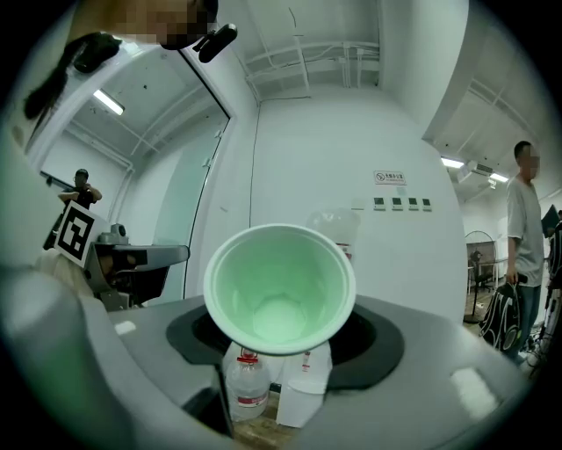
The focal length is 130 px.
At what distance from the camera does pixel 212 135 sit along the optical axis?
108.4 cm

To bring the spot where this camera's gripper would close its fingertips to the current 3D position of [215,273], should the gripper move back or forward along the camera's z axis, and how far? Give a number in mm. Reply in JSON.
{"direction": "back", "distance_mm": 32}

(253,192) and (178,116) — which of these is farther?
(178,116)

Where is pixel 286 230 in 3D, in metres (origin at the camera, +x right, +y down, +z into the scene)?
(0.004, 0.006, 0.098)

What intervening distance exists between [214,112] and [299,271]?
2.848 meters

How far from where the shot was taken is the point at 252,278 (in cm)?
10.2

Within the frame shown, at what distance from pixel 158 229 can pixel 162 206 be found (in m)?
0.295

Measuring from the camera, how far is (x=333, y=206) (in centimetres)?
88.5

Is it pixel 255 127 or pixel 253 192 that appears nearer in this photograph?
pixel 253 192

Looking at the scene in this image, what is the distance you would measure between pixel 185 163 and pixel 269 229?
1.675 meters

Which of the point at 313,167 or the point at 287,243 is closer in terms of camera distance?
the point at 287,243

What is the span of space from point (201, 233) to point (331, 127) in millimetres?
1477

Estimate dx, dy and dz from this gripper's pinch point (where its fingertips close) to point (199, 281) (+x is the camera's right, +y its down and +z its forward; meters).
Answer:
(-0.550, 0.348, 0.674)

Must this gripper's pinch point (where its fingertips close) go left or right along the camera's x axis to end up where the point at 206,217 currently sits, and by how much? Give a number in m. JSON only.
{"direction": "left", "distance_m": 0.530}

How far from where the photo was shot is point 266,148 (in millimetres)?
1193

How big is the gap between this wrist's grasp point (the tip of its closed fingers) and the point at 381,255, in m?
0.906

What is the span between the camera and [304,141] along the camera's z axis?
111.7cm

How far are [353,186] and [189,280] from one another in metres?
1.302

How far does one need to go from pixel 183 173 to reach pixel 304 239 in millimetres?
1535

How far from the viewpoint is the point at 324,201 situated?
912 mm

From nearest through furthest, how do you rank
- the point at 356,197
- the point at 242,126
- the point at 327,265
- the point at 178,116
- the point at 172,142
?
the point at 327,265 < the point at 356,197 < the point at 242,126 < the point at 178,116 < the point at 172,142

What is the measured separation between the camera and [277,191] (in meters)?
1.026

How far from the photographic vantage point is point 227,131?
1041 millimetres

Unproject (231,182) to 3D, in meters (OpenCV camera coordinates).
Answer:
(-0.446, -0.364, 1.116)

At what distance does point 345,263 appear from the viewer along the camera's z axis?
8.0 centimetres

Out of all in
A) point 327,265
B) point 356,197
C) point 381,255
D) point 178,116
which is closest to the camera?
point 327,265

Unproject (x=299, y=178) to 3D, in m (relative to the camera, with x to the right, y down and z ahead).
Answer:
(0.140, -0.350, 1.014)
